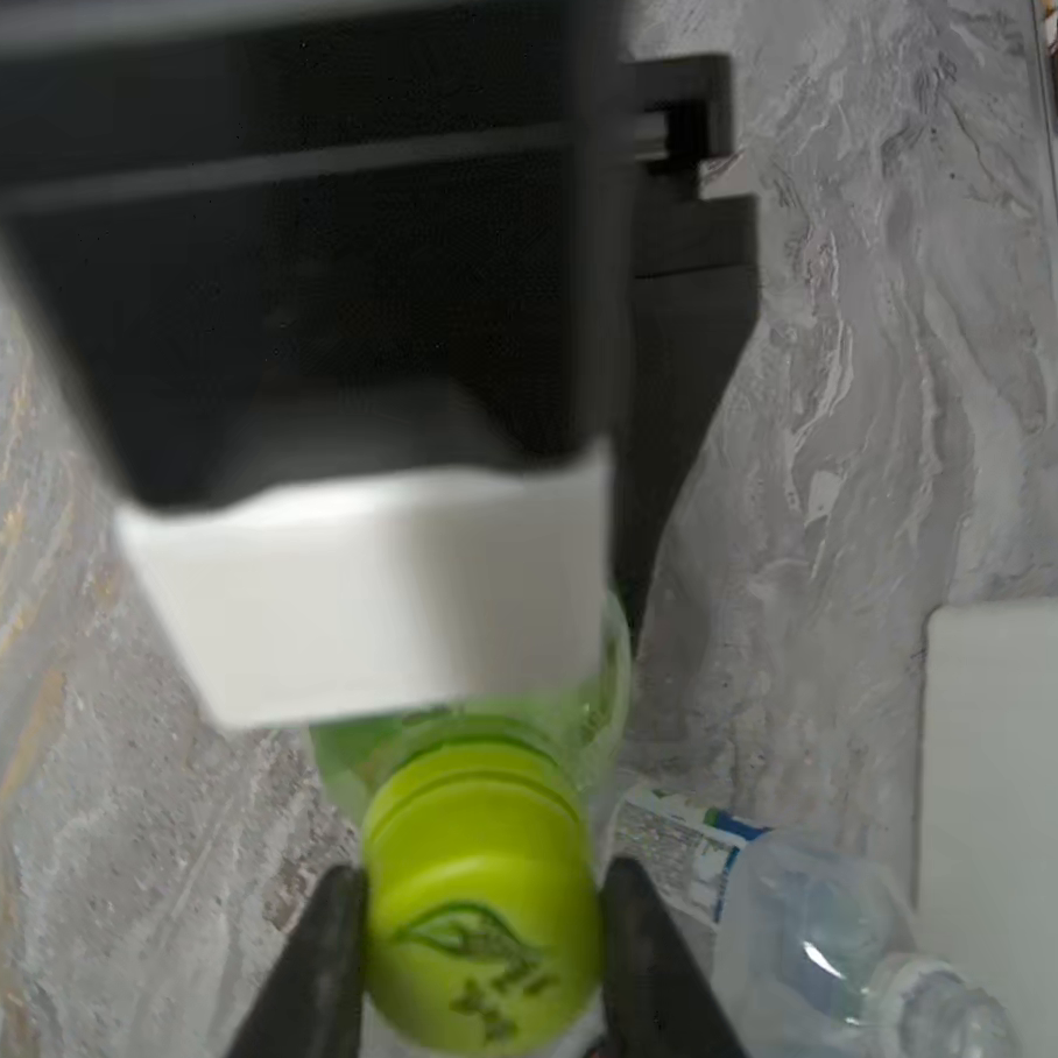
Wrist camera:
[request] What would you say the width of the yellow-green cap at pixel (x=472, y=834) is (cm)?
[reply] About 2.5 centimetres
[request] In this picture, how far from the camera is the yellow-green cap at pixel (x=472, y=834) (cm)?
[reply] About 8.5 centimetres
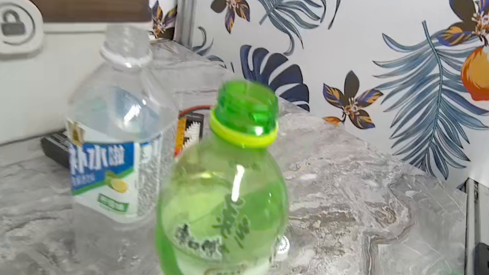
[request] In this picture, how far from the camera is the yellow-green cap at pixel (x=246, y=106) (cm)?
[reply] About 15.3 centimetres
